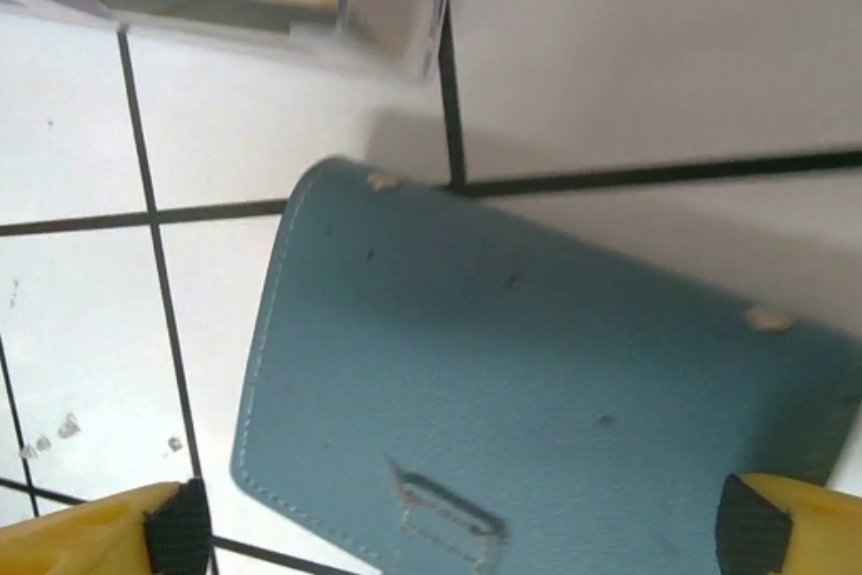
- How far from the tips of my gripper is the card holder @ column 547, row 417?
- about 2.5 cm
